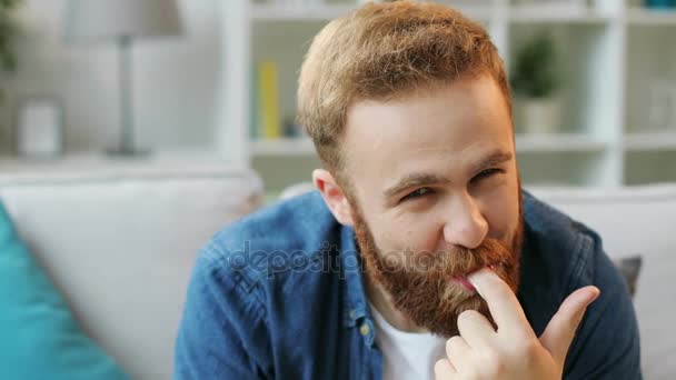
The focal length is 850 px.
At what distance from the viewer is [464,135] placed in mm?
968

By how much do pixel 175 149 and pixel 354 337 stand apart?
2.27m

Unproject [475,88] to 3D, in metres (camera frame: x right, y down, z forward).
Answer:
(0.16, -0.12, 0.99)

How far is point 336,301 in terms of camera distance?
1.19 m

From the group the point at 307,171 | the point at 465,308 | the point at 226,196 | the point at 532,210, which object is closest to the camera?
the point at 465,308

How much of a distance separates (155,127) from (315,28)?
2.47ft

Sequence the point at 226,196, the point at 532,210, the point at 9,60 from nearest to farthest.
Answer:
1. the point at 532,210
2. the point at 226,196
3. the point at 9,60

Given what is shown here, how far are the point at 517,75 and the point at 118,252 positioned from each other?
7.84 feet

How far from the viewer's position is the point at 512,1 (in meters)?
3.59

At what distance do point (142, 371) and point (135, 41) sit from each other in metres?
2.10

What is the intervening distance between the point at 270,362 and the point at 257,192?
494 millimetres

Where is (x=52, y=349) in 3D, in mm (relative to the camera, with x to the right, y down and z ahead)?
(-447, 250, 1324)

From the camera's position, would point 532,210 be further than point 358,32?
Yes

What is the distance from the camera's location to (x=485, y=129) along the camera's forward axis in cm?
98

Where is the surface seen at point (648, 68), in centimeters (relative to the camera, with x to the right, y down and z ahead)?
(142, -56, 386)

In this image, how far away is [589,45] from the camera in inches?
138

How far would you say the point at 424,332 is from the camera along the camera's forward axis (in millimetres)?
1169

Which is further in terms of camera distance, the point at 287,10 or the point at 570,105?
the point at 570,105

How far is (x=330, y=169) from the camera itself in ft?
3.70

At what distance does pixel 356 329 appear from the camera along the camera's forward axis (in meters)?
1.18

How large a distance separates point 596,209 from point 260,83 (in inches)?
73.6

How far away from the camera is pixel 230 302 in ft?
3.77
